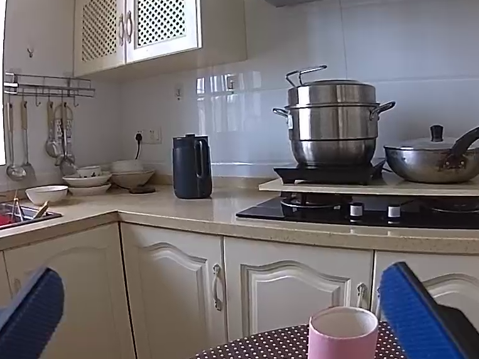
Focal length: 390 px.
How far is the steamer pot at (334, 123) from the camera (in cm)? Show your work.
Physical size: about 25.4 cm
Opposite edges: (324, 168), (337, 80)
Size in the image = sqrt((337 - 324)^2 + (168 - 80)^2) = 89 px
Depth = focal length * physical size / size in the image = 390 * 25.4 / 89 = 111.3 cm
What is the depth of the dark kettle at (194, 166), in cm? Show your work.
Physical size: about 14.3 cm
Opposite edges: (172, 167), (211, 166)
Size in the image = sqrt((211 - 172)^2 + (167 - 166)^2) = 39 px
Depth = focal length * physical size / size in the image = 390 * 14.3 / 39 = 143.0 cm
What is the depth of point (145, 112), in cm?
193.0
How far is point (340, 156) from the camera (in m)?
1.056
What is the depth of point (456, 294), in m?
0.705
